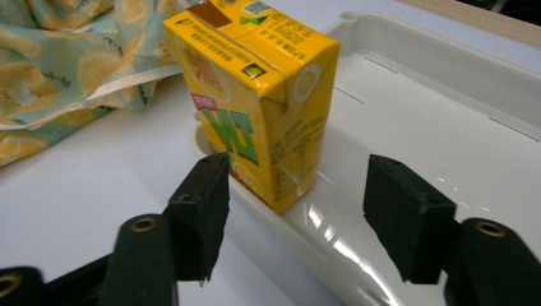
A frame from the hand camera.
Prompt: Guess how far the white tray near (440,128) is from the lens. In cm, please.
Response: 21.7

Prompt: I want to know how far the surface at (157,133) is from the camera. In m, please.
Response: 0.221

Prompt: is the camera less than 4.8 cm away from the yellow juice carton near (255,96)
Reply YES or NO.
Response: NO.

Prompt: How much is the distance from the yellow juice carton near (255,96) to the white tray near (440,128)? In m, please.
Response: 0.183

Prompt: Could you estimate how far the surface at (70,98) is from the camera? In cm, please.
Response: 21.7

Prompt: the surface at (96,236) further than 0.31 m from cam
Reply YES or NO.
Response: NO.

